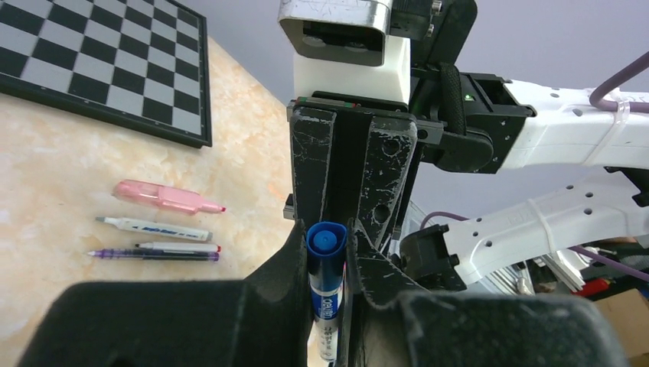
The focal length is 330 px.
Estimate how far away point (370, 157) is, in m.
0.155
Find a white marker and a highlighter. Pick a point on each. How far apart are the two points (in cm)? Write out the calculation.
White marker: at (125, 223), depth ≈ 31.9 cm
Highlighter: at (142, 193), depth ≈ 34.7 cm
Gap across the image ≈ 2.9 cm
Depth gap = 34.7 - 31.9 = 2.8 cm
Total distance = √(gap across the image² + depth gap²) = √(2.9² + 2.8²) = 4.0 cm
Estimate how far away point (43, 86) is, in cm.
33.0
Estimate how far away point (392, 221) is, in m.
0.190
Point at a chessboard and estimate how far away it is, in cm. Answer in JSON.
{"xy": [104, 57], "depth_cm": 40.0}
